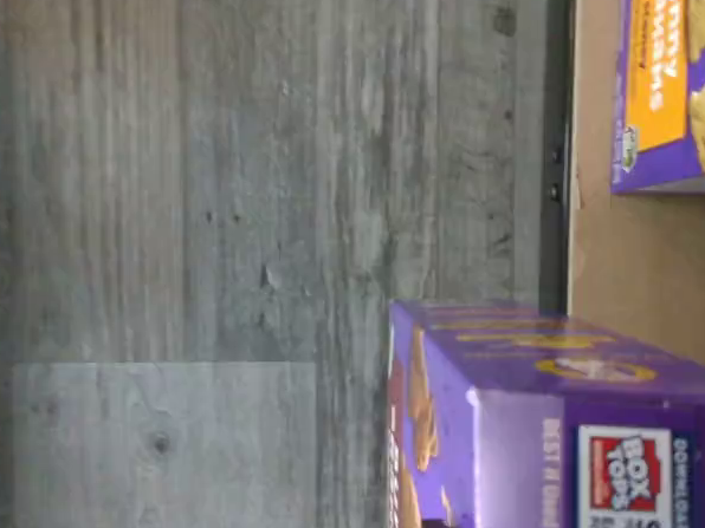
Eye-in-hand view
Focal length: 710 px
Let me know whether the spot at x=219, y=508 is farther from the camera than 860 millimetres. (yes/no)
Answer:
No
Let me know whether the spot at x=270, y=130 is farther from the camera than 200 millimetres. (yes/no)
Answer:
Yes
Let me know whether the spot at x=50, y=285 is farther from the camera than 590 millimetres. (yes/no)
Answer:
No
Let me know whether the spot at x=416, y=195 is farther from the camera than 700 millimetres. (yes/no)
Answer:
No
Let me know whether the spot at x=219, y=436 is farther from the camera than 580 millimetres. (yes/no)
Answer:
No
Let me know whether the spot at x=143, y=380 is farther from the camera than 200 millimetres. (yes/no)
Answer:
Yes
